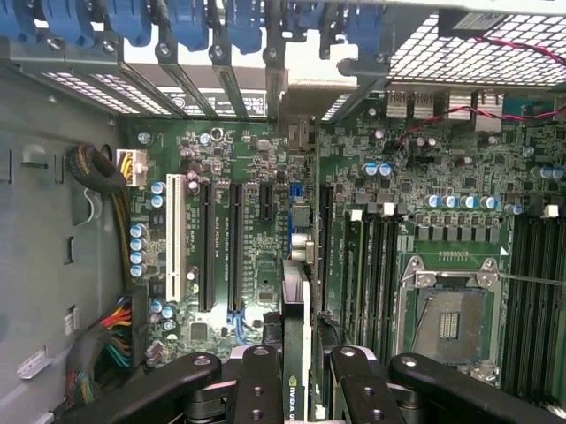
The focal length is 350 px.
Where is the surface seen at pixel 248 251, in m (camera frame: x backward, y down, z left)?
(-0.246, 0.025, 0.024)

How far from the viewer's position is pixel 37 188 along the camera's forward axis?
0.158 metres

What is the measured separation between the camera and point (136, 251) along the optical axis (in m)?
0.238

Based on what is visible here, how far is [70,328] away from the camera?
186mm

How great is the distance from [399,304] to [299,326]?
146mm

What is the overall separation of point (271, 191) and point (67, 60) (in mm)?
138

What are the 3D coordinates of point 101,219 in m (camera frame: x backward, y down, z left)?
(-0.217, 0.002, 0.114)

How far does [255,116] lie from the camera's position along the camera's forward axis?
0.757ft

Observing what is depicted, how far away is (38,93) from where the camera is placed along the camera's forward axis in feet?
0.510

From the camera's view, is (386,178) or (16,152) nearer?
(16,152)

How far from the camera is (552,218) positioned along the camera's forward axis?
243mm

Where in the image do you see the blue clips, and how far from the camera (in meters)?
[185, 22], 0.116 meters

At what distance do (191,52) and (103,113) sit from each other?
0.371 feet

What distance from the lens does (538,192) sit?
0.250 m

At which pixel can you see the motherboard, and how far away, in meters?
[220,158], 0.241 meters

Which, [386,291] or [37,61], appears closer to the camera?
[37,61]

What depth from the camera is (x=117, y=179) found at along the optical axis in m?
0.195

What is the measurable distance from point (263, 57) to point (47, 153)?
114mm

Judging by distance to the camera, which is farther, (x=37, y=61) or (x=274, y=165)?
(x=274, y=165)
